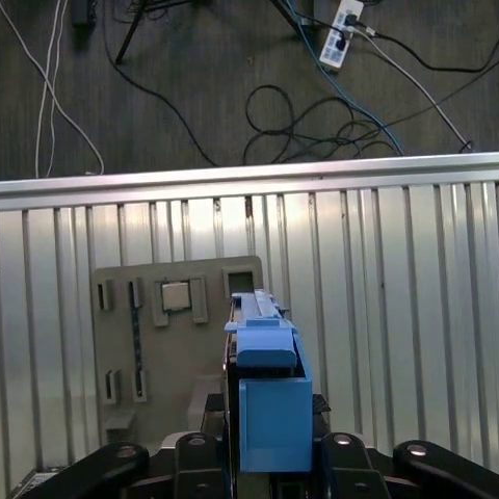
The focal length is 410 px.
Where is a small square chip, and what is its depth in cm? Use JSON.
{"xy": [177, 296], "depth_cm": 49.6}
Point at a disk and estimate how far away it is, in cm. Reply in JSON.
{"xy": [265, 401], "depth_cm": 11.7}
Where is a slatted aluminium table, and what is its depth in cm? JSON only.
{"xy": [404, 292], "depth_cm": 52.1}
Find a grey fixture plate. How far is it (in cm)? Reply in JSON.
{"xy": [113, 313], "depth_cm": 50.3}
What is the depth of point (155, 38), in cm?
136.6
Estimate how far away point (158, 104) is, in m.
1.36
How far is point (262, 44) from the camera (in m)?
1.37
